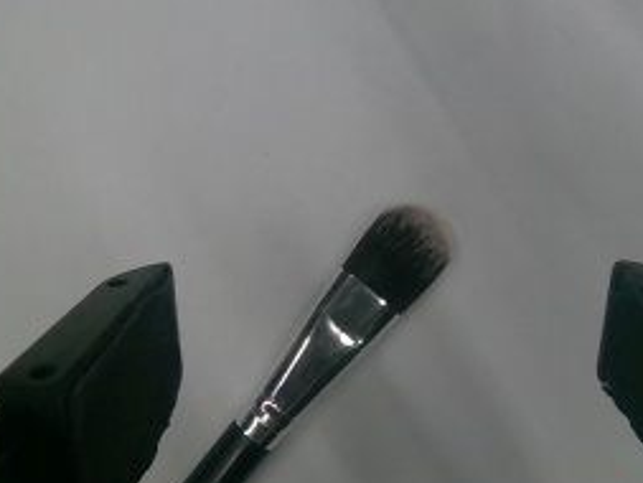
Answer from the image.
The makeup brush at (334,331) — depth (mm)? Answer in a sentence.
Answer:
The range from the camera to the makeup brush at (334,331) is 142 mm.
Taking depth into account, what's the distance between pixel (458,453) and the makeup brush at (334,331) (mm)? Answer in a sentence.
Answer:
As the crow flies, pixel (458,453) to the makeup brush at (334,331) is 47 mm.
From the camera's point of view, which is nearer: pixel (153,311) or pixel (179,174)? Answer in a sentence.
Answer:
Measured from the camera, the closer of pixel (153,311) and pixel (179,174) is pixel (153,311).
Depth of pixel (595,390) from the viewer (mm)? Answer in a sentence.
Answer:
In camera coordinates, pixel (595,390) has a depth of 144 mm.
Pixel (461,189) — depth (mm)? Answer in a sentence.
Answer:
From the viewpoint of this photo, pixel (461,189) is 149 mm away.
